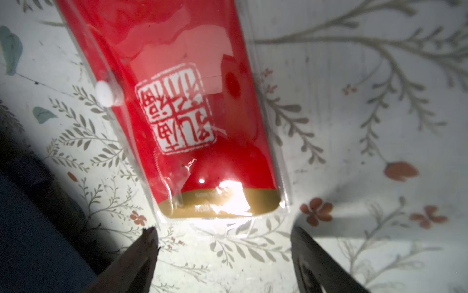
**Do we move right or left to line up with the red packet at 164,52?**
Left

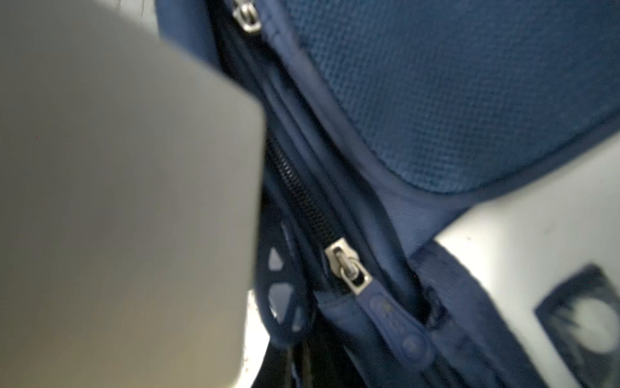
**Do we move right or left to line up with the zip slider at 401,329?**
Right

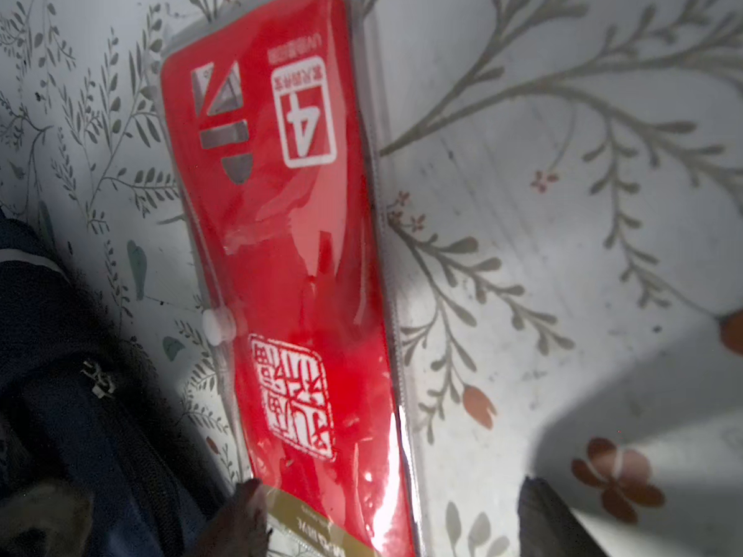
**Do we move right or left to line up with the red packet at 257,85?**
Left

